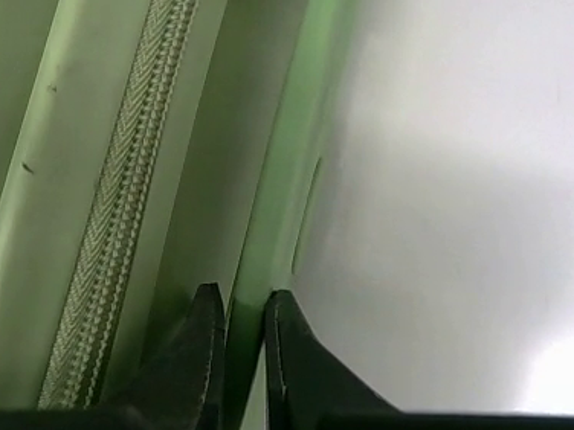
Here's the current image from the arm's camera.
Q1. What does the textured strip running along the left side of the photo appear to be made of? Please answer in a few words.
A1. Woven fabric or thread

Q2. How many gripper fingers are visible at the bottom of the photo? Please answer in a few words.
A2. Two gripper fingers

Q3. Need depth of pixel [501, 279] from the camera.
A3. 20.5 centimeters

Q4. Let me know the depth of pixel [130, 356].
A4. 12.9 centimeters

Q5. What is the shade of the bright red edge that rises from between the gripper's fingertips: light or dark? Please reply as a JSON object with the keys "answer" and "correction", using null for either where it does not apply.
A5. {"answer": null, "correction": "The edge rising from between the fingertips is green, not bright red."}

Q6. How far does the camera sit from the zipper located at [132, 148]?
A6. 12.5 centimeters

